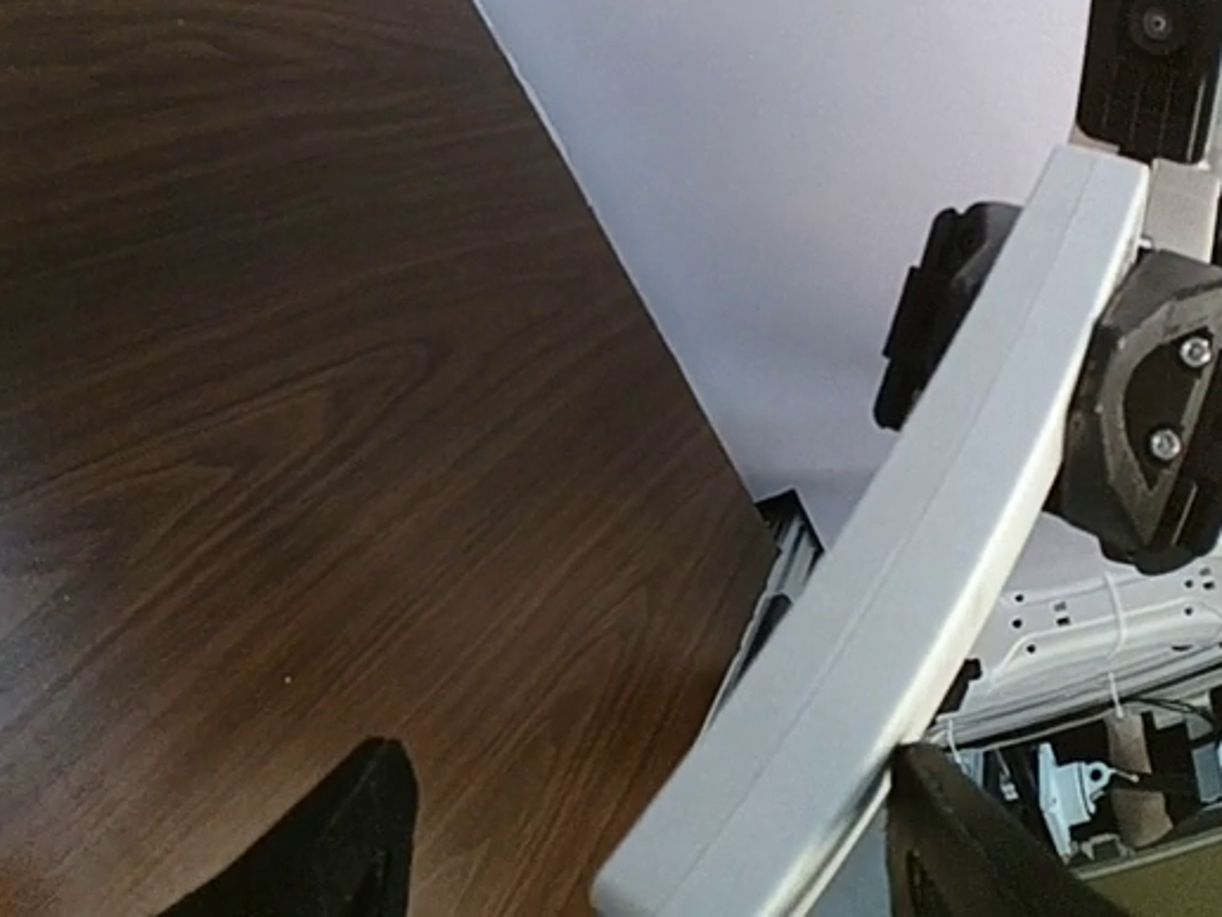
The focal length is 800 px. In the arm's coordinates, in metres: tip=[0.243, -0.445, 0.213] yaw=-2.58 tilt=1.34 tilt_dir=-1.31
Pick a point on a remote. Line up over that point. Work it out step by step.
Remote: at (929, 539)
Spot straight below the gripper: (649, 786)
Error right in the picture ≈ 0.003 m
Error up in the picture ≈ 0.023 m
Picture right, in the arm's axes = (cos(yaw), sin(yaw)) = (cos(-2.58), sin(-2.58)) = (-0.846, -0.533)
Picture up, in the arm's axes = (-sin(yaw), cos(yaw)) = (0.533, -0.846)
Move = error right × picture right + error up × picture up = 0.003 × (-0.846, -0.533) + 0.023 × (0.533, -0.846) = (0.010, -0.021) m
Target = tip + move = (0.243, -0.445) + (0.010, -0.021) = (0.253, -0.466) m
Length of the move = √(0.010² + (-0.021)²) = 0.023 m
Lined up before moving (within 0.02 m)? 0.023 ≥ 0.02, so no
